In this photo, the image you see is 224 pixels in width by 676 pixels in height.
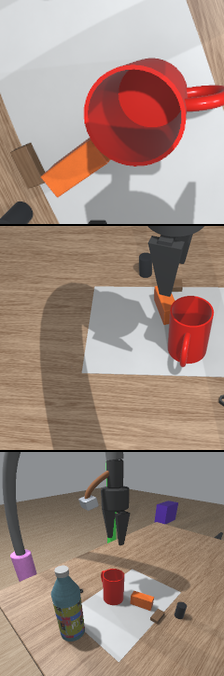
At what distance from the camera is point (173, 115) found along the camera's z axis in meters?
0.302

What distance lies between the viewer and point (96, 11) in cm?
30.4

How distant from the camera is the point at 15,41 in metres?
0.331

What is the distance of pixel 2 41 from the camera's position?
0.335m

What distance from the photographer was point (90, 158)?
0.962 ft
